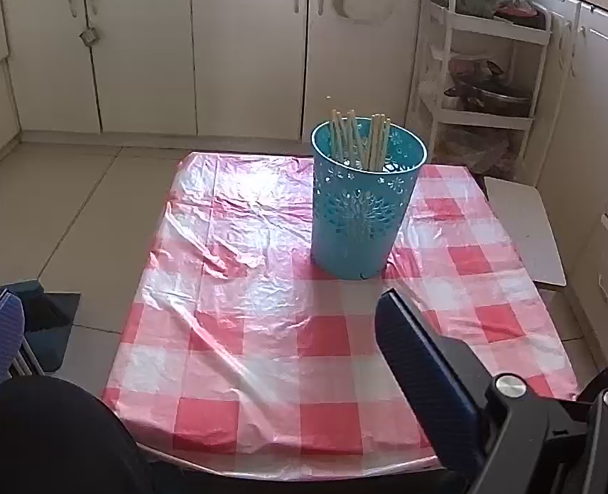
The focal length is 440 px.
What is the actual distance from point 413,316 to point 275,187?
1.895 ft

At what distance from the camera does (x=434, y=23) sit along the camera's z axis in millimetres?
1171

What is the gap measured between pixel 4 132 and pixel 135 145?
0.53 m

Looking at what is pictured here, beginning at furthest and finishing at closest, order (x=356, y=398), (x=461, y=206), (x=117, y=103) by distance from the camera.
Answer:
(x=117, y=103) → (x=461, y=206) → (x=356, y=398)

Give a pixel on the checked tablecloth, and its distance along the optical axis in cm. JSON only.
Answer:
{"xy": [256, 347], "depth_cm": 44.2}

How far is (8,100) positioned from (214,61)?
2.687ft

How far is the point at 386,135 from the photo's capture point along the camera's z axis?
51.8 centimetres

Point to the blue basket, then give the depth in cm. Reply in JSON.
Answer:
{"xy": [363, 205], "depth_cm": 45.4}

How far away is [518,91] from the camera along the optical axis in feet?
3.96

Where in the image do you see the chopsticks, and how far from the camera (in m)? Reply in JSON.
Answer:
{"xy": [356, 138], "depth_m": 0.518}

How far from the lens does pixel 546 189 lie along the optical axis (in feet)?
3.95

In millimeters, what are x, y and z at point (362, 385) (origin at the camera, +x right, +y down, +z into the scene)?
(62, 137, 418)

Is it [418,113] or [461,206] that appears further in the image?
[418,113]

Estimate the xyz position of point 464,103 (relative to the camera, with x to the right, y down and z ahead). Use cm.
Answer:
(50.3, -39.9, 121.1)

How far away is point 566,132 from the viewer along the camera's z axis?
3.536 ft

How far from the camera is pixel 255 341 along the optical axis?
44.8cm

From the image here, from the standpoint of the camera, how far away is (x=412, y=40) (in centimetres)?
128.6

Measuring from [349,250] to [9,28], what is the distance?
4.793 ft

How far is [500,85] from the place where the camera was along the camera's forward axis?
3.962 ft

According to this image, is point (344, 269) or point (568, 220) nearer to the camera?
point (344, 269)
